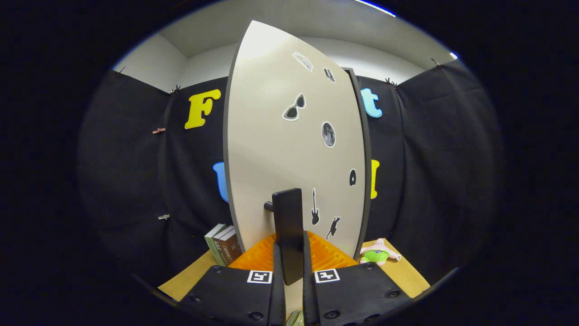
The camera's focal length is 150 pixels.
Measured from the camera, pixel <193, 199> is 74.9 cm away.
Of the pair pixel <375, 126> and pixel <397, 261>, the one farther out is pixel <375, 126>.
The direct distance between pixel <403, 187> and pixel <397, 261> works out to 68.3 cm.
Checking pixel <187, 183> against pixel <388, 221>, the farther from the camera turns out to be pixel <388, 221>.
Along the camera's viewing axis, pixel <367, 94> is 83.8 cm out.
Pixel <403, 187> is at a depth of 85.5 cm.
